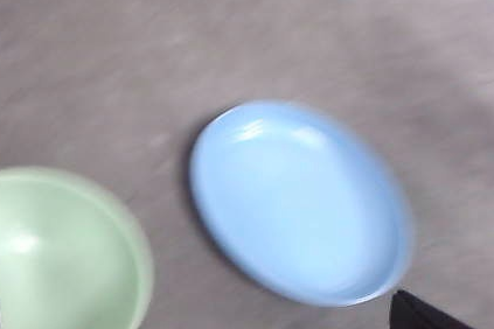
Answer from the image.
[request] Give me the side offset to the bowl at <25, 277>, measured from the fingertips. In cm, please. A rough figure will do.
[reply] 12 cm left
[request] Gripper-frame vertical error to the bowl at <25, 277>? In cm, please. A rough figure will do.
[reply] 11 cm down
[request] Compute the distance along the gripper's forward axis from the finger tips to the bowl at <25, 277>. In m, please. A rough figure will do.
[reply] around 0.20 m
